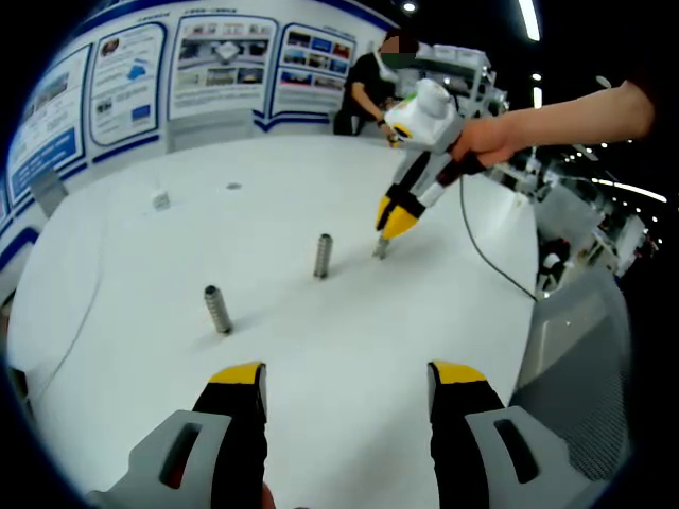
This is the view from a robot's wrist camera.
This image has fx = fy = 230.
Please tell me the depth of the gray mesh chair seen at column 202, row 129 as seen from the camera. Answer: About 28.3 inches.
